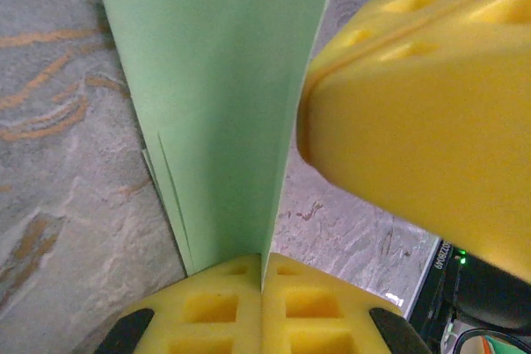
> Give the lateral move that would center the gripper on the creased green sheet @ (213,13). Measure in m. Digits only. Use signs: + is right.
-0.010
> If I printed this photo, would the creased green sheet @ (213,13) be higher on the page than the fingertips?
yes
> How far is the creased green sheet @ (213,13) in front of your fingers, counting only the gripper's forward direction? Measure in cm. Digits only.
0.8
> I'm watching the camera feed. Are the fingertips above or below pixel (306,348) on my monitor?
above
